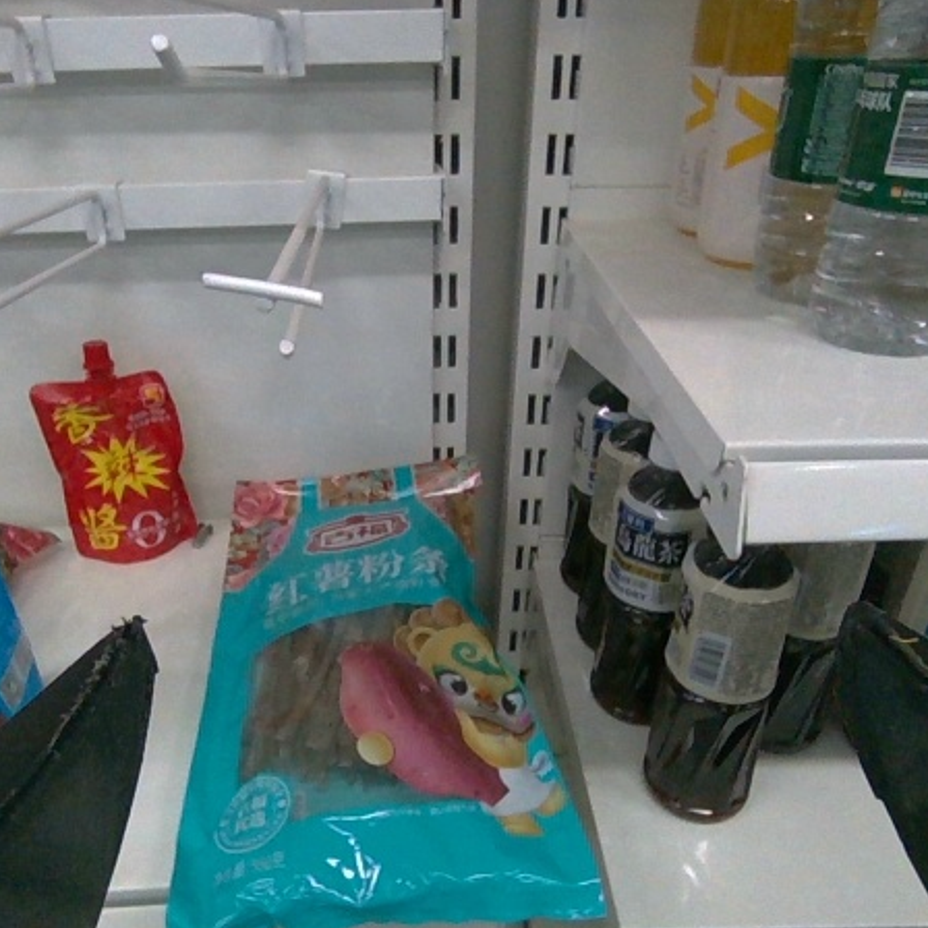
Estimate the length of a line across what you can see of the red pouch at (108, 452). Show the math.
True size ≈ 9.4 cm
Opposite edges: (57, 469), (181, 430)
Size in the image = √((181 − 57)² + (469 − 430)²) = 130 px
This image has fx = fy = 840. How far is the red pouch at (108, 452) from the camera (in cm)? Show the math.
Depth = focal length × true size / size in the image = 840 × 9.4 / 130 = 60.7 cm
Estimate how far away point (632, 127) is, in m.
0.57
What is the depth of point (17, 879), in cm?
7.0
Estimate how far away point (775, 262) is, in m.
0.43
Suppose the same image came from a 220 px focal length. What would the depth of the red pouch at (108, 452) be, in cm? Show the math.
Depth = focal length × true size / size in the image = 220 × 9.4 / 130 = 15.9 cm
